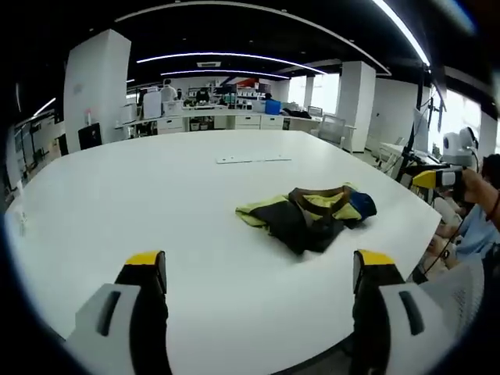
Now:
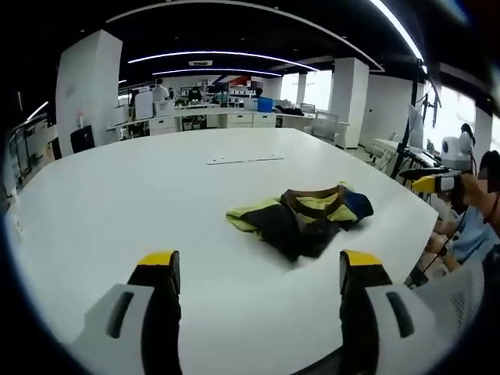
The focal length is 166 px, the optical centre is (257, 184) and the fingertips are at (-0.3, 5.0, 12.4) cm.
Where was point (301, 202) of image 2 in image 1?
[308, 200]
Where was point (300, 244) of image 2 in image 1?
[307, 240]
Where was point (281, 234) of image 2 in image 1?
[289, 230]
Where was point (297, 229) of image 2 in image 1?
[304, 225]
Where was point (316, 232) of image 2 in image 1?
[322, 229]
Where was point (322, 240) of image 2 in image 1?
[327, 236]
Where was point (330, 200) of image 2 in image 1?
[335, 199]
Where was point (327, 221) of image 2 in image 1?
[332, 219]
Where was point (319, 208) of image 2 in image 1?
[325, 206]
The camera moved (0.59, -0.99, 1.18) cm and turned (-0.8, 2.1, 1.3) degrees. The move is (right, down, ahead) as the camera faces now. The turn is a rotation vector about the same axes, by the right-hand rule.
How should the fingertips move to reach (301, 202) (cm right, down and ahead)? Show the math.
Match in image 1: (308, 200)
Lens distortion: small
With the camera's turn undone = (308, 200) rotated by (0.8, -2.1, -1.3) degrees = (302, 196)
Shift in y = 196 - 202 = -6 px, too small to triangulate
Depth by eye ~ 30.6 cm
Right of the camera ~ 8.3 cm
Down from the camera ~ 3.5 cm
Offset = (right, down, depth) - fingertips = (8.3, 3.5, 30.6) - (-0.3, 5.0, 12.4) = (8.6, -1.5, 18.2) cm
Between the fingers? no
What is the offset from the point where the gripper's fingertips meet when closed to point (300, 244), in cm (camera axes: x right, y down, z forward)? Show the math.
Match in image 1: (307, 240)
Lens distortion: small
With the camera's turn undone = (307, 240) rotated by (0.8, -2.1, -1.3) degrees = (301, 236)
Shift in y = 236 - 244 = -8 px, too small to triangulate
Depth by eye ~ 24.4 cm
Right of the camera ~ 6.8 cm
Down from the camera ~ 9.4 cm
Offset = (right, down, depth) - fingertips = (6.8, 9.4, 24.4) - (-0.3, 5.0, 12.4) = (7.1, 4.4, 12.0) cm
Between the fingers? no
